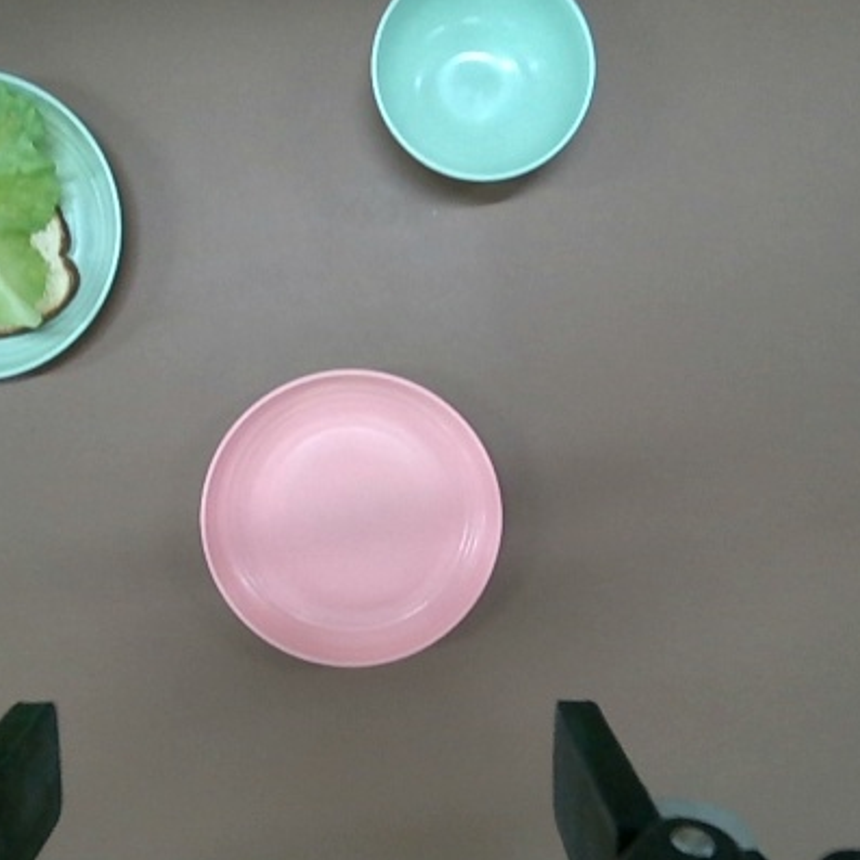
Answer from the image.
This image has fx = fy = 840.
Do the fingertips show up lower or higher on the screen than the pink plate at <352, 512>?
Lower.
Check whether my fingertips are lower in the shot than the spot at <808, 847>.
No.
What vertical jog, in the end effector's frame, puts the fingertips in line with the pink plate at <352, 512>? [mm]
48 millimeters down.
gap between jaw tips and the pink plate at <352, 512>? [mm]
Roughly 411 millimeters.
